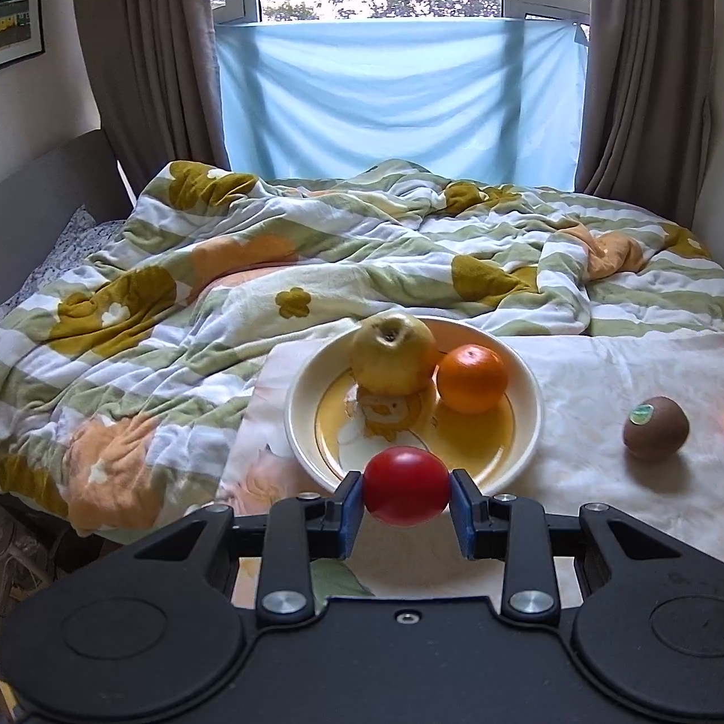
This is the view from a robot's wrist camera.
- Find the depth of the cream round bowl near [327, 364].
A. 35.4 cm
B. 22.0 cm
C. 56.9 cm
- A. 35.4 cm
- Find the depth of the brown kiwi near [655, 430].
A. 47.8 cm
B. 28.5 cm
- B. 28.5 cm
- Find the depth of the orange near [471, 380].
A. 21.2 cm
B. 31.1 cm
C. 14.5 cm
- B. 31.1 cm
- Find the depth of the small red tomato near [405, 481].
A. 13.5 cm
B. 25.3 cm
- A. 13.5 cm
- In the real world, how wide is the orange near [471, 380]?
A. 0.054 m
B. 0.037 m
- A. 0.054 m
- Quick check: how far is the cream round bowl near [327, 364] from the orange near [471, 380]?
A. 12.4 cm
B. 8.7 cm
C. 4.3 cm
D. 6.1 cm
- A. 12.4 cm
